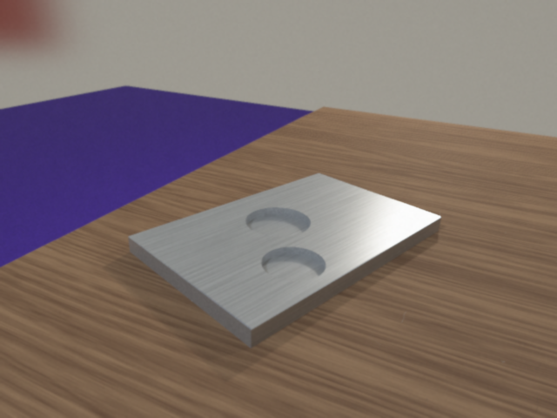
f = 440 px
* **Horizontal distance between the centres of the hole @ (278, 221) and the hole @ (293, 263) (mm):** 64
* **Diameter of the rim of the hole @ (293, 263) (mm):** 44
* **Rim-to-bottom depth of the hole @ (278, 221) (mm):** 7
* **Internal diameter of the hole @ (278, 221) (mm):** 52
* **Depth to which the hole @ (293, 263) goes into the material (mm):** 6
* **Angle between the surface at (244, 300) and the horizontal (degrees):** 0
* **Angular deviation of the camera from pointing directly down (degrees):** 65
